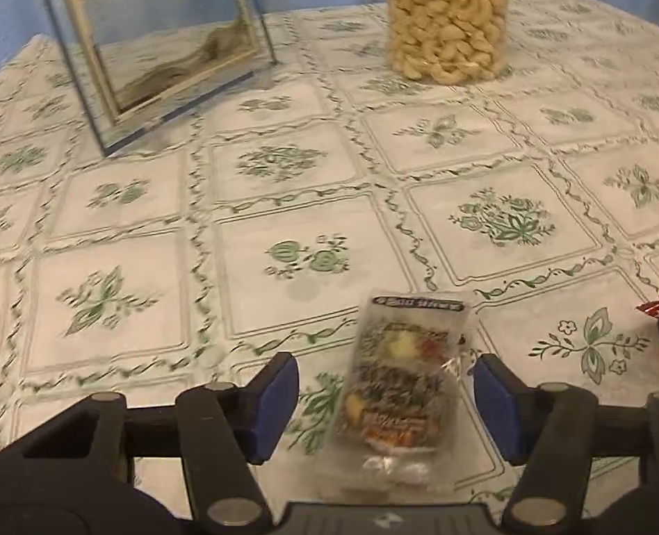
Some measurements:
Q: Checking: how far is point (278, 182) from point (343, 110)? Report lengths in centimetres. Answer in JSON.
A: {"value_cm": 9.2}
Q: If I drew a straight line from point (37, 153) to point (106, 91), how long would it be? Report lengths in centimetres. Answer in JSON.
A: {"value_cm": 9.5}
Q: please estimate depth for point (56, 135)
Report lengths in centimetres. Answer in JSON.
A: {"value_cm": 36.3}
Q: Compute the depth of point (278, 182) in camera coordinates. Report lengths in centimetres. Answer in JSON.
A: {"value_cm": 28.9}
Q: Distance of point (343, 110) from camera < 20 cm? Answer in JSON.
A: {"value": false}
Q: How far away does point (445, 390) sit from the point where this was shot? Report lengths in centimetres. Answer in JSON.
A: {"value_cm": 16.4}
